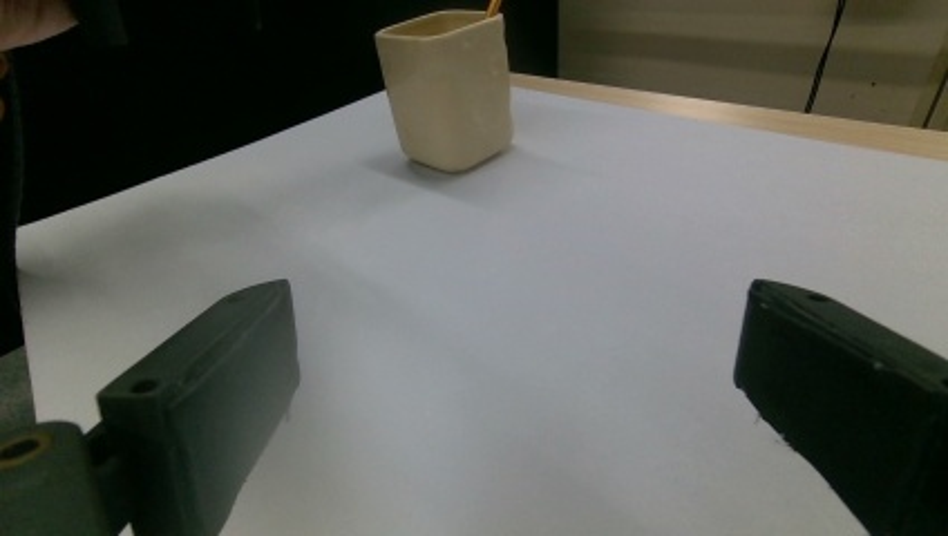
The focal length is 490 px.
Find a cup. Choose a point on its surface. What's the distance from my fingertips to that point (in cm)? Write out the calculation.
Where the fingertips would meet: at (511, 294), depth ≈ 11.2 cm
Cup: at (443, 50), depth ≈ 34.3 cm
Forward = object depth − fingertip depth = 34.3 − 11.2 = 23.1 cm
Right of the fingertips ≈ -2.9 cm
Down from the fingertips ≈ -16.0 cm
Straight-line distance = √(forward² + right² + down²) = √(23.1² + (-2.9)² + (-16.0)²) = 28.2 cm
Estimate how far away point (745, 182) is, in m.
0.331
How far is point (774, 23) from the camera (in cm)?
119.8
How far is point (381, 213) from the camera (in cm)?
37.4
